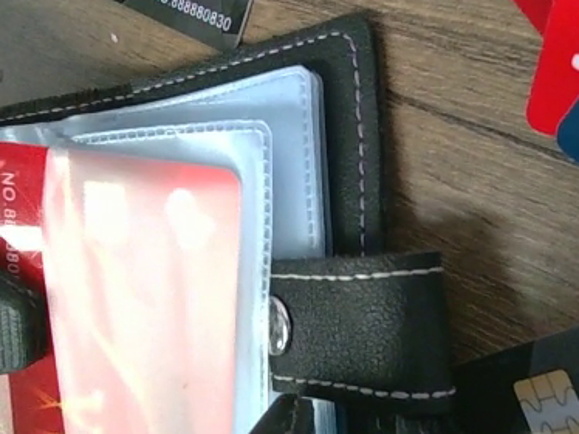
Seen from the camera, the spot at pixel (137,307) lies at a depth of 0.112 m.
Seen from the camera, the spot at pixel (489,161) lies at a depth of 0.088 m.
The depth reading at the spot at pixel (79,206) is 0.114 m.
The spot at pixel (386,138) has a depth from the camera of 0.100 m.
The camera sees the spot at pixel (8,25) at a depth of 0.185 m.
